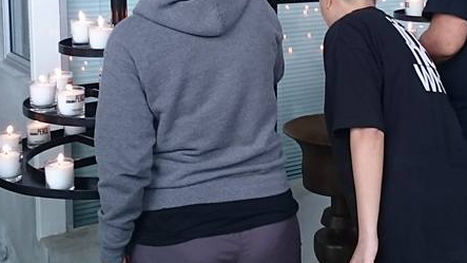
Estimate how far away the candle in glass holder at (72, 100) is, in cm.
214.1
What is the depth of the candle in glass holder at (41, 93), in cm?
223.4
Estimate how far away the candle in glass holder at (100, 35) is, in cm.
216.8
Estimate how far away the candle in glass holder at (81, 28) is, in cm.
222.1
